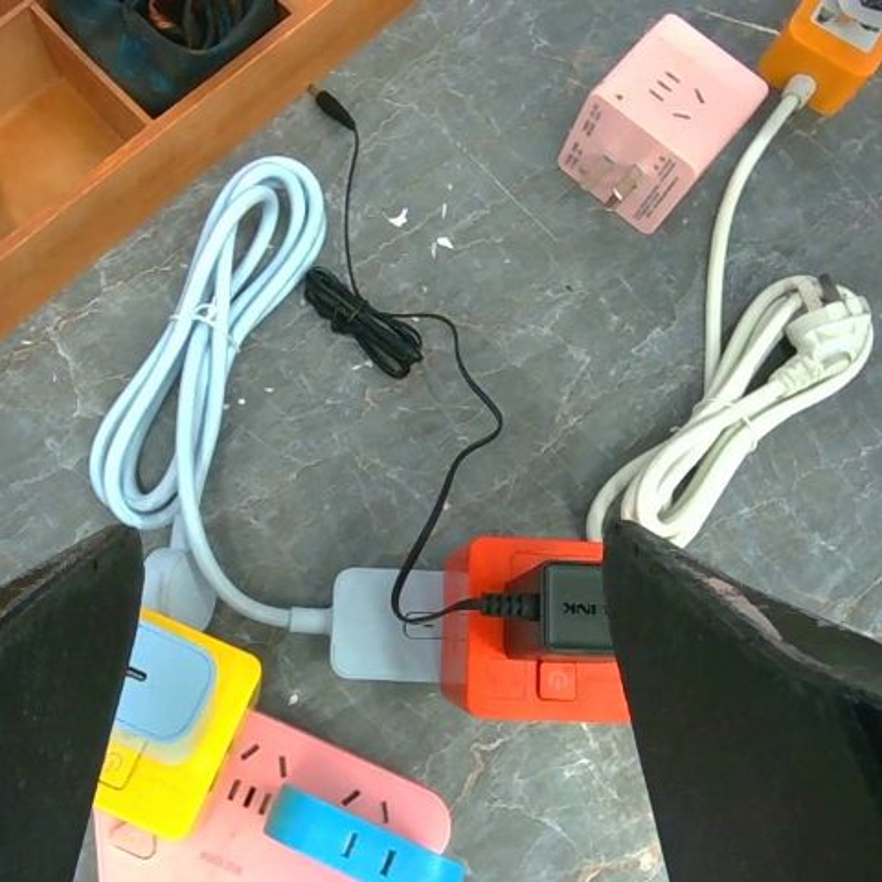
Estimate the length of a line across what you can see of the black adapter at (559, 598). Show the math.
Real span ≈ 2.6 cm
Edges: (559, 561), (559, 656)
Apparent span = 656 - 561 = 95 px
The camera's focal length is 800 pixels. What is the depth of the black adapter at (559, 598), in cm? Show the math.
Depth = focal length · real span / apparent span = 800 · 2.6 / 95 = 21.9 cm
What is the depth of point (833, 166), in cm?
41.0
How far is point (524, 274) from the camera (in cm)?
38.5
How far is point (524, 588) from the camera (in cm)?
23.4
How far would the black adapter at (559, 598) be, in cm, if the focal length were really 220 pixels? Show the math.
Depth = focal length · real span / apparent span = 220 · 2.6 / 95 = 6.0 cm
